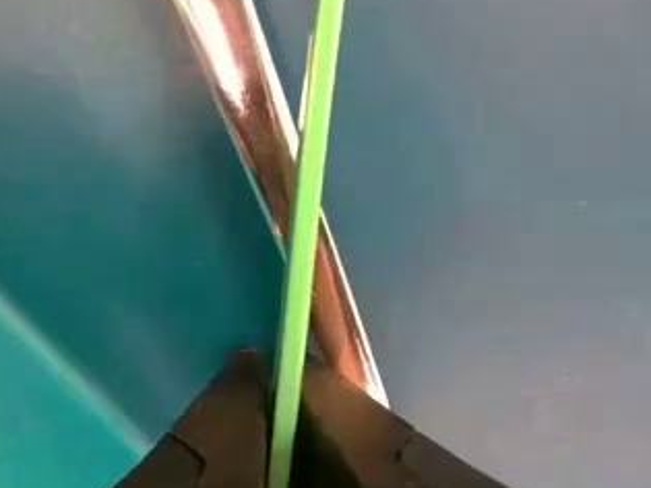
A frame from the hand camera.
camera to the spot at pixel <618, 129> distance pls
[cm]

9.6 cm

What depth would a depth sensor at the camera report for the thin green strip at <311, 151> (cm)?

8.4 cm

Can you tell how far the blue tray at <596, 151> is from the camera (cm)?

9.7 cm

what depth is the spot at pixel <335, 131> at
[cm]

9.0 cm

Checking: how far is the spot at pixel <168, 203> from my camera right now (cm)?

8.9 cm

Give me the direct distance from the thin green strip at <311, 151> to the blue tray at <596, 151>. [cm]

3.9 cm

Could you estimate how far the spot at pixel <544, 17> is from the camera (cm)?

8.9 cm

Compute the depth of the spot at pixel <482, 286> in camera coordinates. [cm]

10.3 cm

